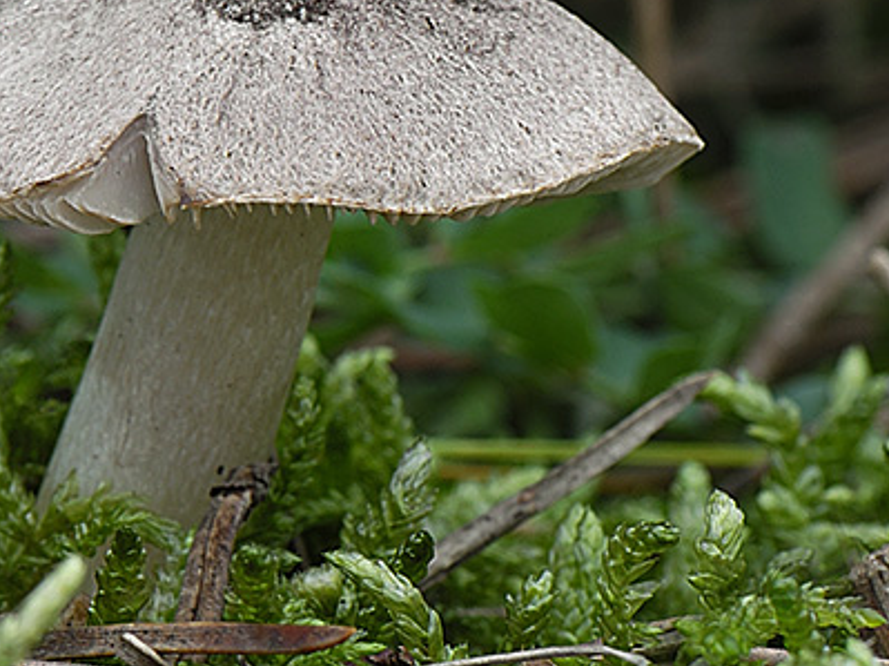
- the mushroom stem at pixel (192,357) est. width: 0.5 in
